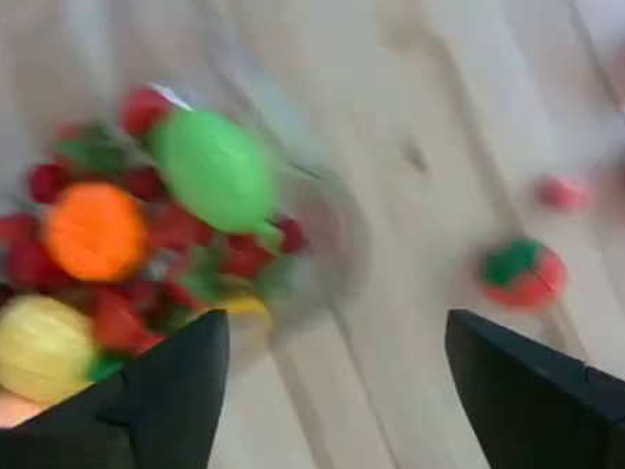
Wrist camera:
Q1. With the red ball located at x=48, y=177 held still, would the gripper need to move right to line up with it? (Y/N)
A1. N.

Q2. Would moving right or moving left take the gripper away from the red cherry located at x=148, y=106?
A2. Right.

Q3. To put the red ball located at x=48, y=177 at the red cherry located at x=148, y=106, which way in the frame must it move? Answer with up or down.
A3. Up.

